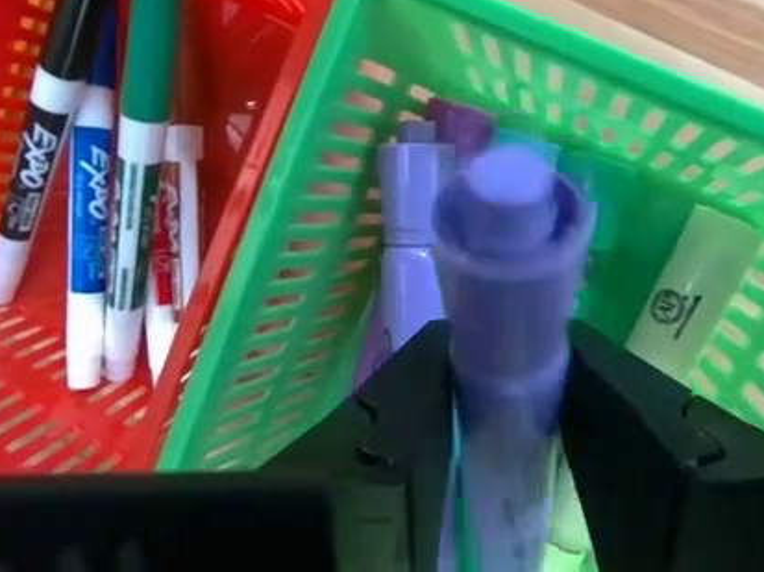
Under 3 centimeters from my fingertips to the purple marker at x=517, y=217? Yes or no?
No
